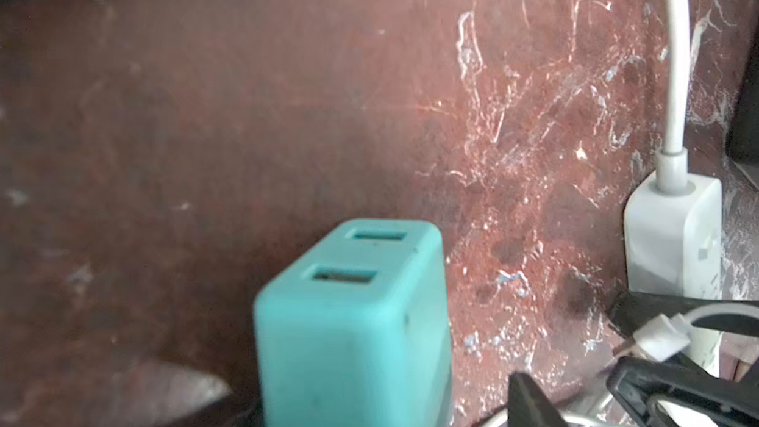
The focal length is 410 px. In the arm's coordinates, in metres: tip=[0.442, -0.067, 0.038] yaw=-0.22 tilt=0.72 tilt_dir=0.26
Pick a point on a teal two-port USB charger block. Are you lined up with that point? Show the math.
Teal two-port USB charger block: pixel (355, 365)
Spot straight below the gripper: (360, 353)
Error right in the image: about -0.023 m
Error up in the image: about 0.026 m (measured parallel to the ground, though from here the point appears below the landing spot)
Image right, in the arm's axes = (cos(yaw), sin(yaw)) = (cos(-0.22), sin(-0.22)) = (0.976, -0.218)
Image up, in the arm's axes = (-sin(yaw), cos(yaw)) = (0.218, 0.976)
Move = error right * image right + error up * image up = -0.023 * (0.976, -0.218) + 0.026 * (0.218, 0.976) = (-0.017, 0.030) m
Goal = tip + move = (0.442, -0.067) + (-0.017, 0.030) = (0.425, -0.037) m
Length of the move = sqrt((-0.017)^2 + 0.030^2) = 0.034 m
Lined up (within 0.02 m)? 0.034 >= 0.02, so no
